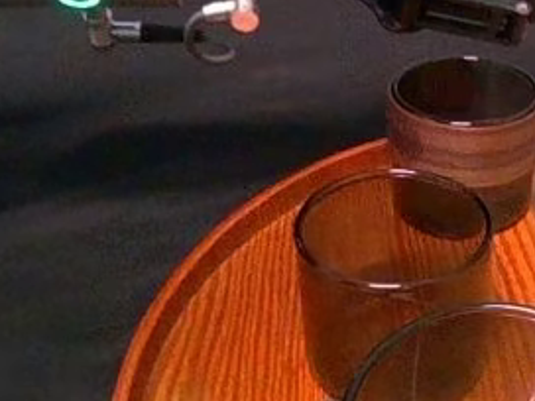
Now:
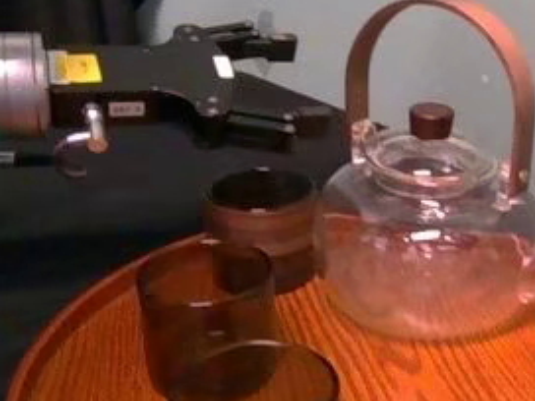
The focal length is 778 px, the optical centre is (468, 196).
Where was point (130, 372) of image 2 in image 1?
[283, 343]
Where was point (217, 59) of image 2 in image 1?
out of view
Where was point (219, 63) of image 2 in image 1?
out of view
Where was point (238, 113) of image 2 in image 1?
out of view
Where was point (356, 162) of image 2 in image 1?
out of view
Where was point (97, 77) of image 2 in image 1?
out of view
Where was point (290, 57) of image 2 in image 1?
out of view
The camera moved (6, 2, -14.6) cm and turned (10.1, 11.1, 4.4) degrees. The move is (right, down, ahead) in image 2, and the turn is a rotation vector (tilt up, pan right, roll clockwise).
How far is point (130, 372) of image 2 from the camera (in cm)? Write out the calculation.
Same point in image 1: (283, 343)
Lens distortion: small
Without the rotation = (283, 343) rotated by (-10.1, -11.1, -4.4) degrees = (118, 530)
Shift in y = 530 - 372 = 158 px
Pixels from centre = 530 - 196 = 334 px
Depth = (focal length * move down - pixels from centre * move ahead) / shift = (778 * 2 - 334 * (-14.6)) / 158 = (1556 - (-4876.4)) / 158 = 6432.4 / 158 = 40.7 cm
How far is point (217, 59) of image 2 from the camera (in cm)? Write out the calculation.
Same point in image 1: out of view, so can't triangulate
Estimated depth ≈ 46.4 cm
